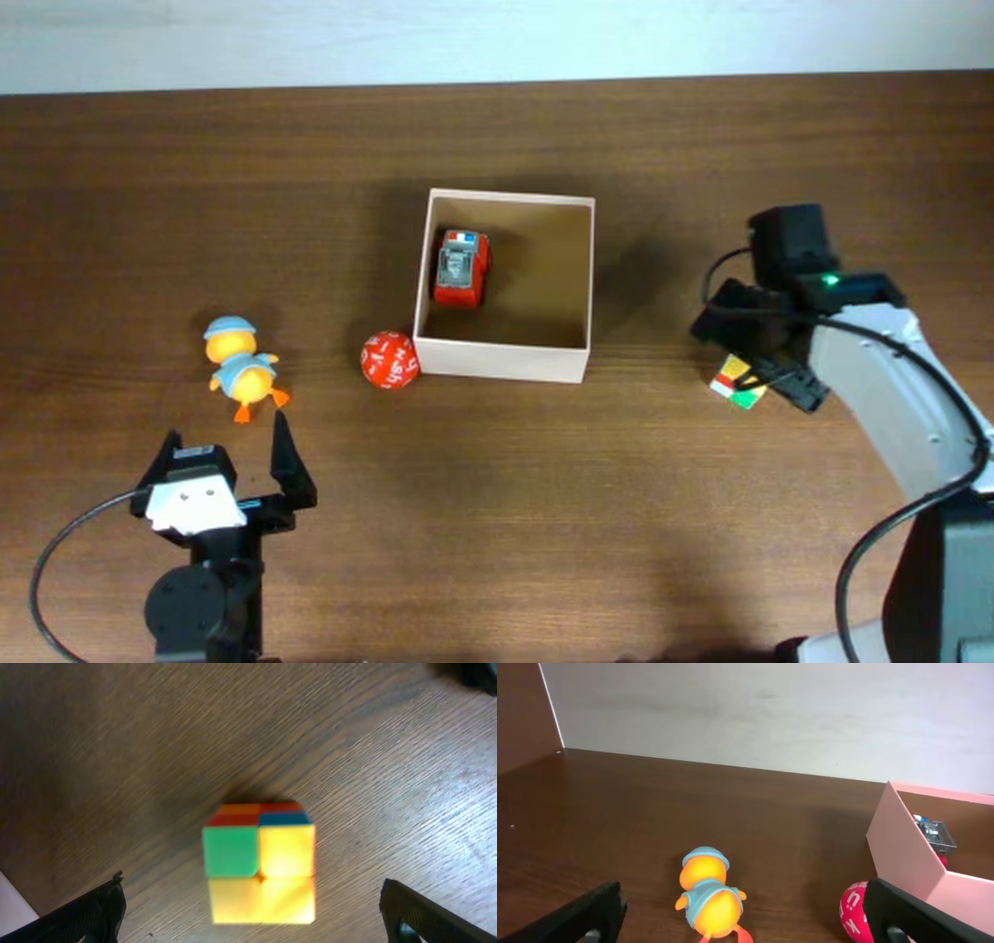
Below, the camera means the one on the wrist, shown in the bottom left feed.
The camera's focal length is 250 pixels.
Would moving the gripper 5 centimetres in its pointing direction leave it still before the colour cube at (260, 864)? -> no
